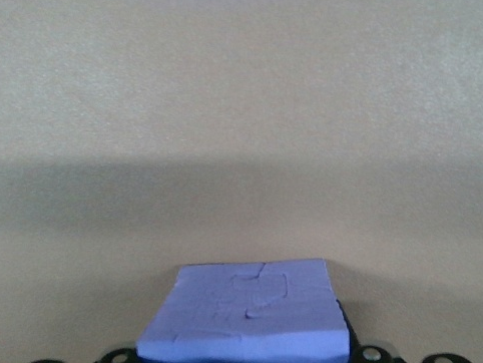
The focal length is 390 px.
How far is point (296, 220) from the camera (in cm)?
16.5
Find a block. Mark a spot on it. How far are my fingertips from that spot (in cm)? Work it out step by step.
Where the fingertips would meet: pixel (255, 314), depth: about 16.4 cm
Block: pixel (246, 337), depth: about 10.9 cm
Ahead = object depth - fingertip depth = 10.9 - 16.4 = -5.5 cm
Right of the fingertips: about 0.1 cm
Down from the fingertips: about -1.3 cm
Total distance = sqrt(ahead^2 + right^2 + down^2) = sqrt((-5.5)^2 + 0.1^2 + (-1.3)^2) = 5.7 cm
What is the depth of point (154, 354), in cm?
10.9
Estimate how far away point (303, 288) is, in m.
0.139
